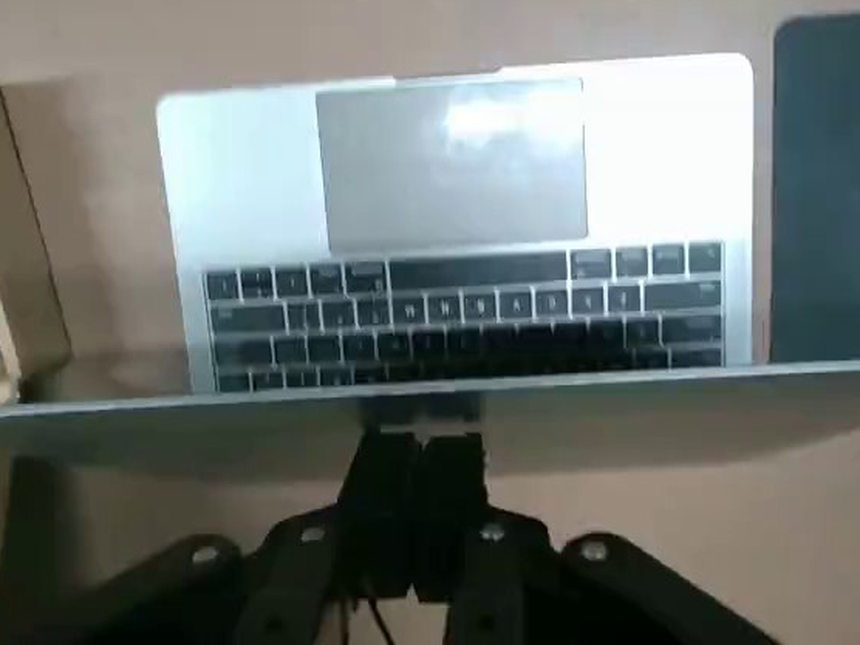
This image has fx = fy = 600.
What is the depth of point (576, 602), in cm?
9.4
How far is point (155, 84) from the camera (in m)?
0.32
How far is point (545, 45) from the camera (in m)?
0.31
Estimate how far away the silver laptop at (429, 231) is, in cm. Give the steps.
Real size ≈ 30.8 cm
Opposite edges: (175, 248), (753, 211)
Size in the image = √((753 − 175)² + (248 − 211)²) = 579 px
Depth = focal length × real size / size in the image = 600 × 30.8 / 579 = 31.9 cm
